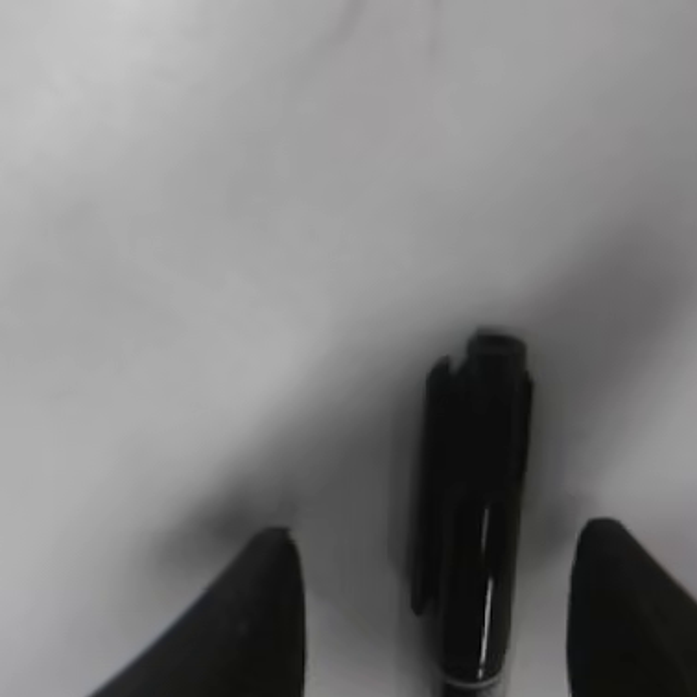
(1) side-to-side offset of the pen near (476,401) from fingertips
Measure in cm.
Solution: Right: 0.5 centimeters
(2) vertical offset, wrist-cam image, gripper line to the pen
Measure in cm.
Solution: Up: 2.8 centimeters
